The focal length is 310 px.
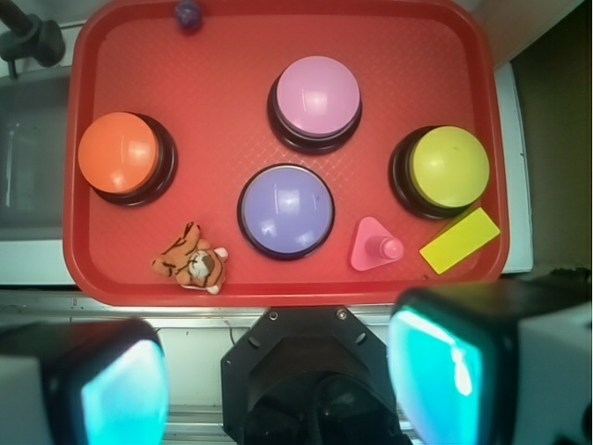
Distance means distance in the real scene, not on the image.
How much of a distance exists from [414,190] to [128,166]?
247 mm

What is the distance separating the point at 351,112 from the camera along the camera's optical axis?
0.861 ft

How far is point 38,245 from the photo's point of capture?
0.989ft

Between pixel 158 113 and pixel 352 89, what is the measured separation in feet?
0.61

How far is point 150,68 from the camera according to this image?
0.982ft

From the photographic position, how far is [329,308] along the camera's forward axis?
0.27 m

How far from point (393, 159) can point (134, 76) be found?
0.884 feet

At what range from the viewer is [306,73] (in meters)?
0.26

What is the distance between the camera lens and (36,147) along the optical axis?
30.6 centimetres

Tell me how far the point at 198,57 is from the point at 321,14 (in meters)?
0.13

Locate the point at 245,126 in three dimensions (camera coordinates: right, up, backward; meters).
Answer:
(-0.036, 0.098, -0.297)

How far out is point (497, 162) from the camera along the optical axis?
0.917ft

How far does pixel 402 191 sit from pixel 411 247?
0.06 meters

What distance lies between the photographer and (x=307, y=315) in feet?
0.89

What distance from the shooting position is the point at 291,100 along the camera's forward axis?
26.1cm

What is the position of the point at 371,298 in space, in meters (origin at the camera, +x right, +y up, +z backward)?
(0.080, -0.064, -0.272)

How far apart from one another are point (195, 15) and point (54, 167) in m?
0.21

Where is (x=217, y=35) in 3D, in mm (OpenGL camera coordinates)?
(-66, 195, -302)
